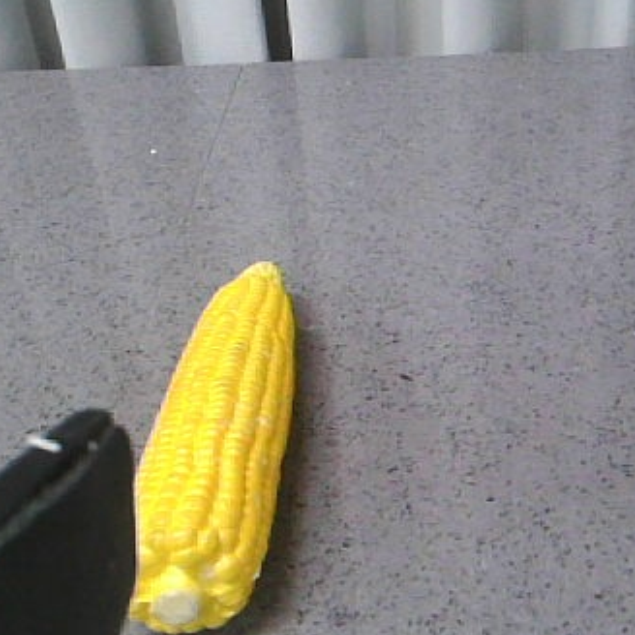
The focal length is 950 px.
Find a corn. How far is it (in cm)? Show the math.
Location: (208, 473)
Edge pixels: (151, 436), (280, 458)
Apparent span = sqrt((280 - 151)^2 + (458 - 436)^2) = 131 px
Physical span ≈ 4.4 cm
Distance = focal length * physical span / apparent span = 950 * 4.4 / 131 = 31.9 cm
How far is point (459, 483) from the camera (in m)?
0.36
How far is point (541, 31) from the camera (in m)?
0.72
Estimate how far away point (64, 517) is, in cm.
9.5
